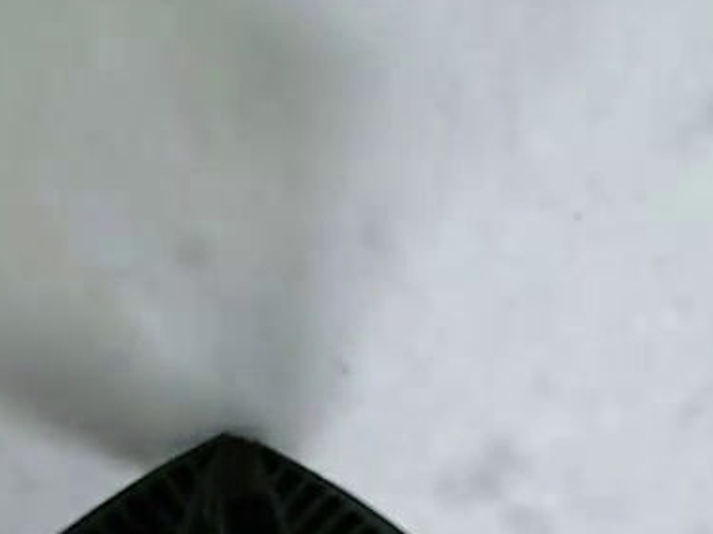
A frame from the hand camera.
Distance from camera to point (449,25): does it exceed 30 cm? Nope.
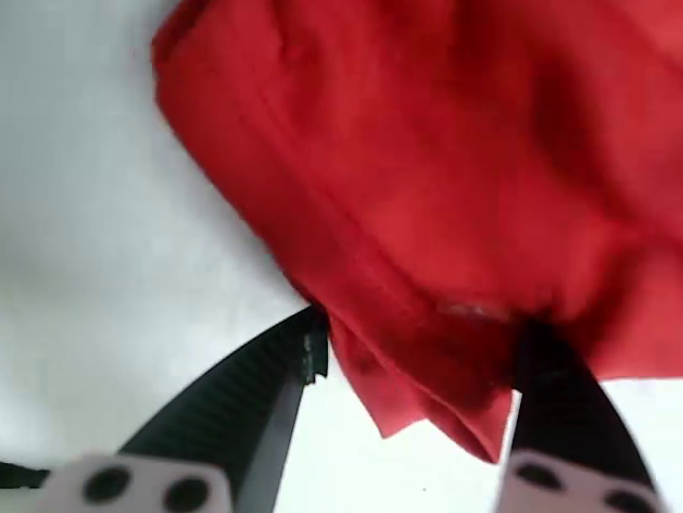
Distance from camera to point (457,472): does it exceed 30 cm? Nope.
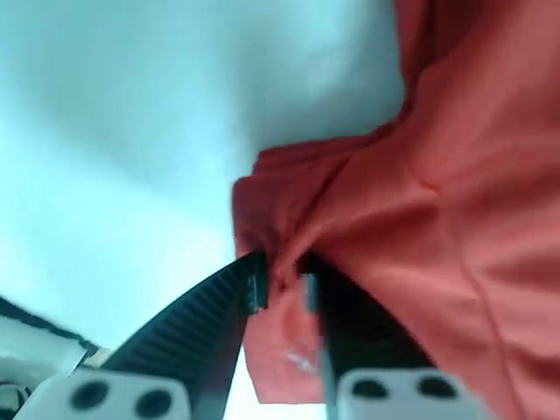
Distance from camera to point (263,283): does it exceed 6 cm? Yep.
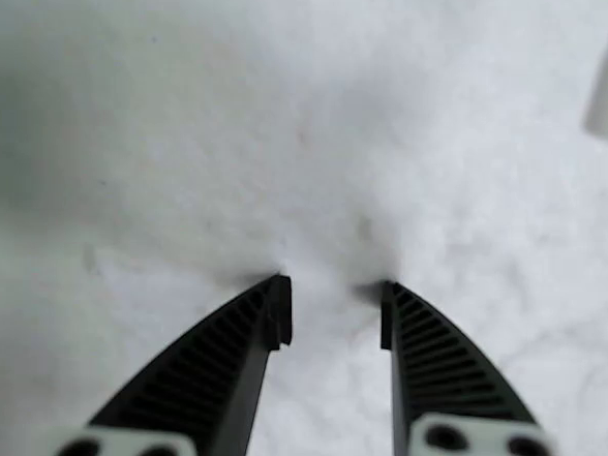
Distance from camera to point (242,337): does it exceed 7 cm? Yep.
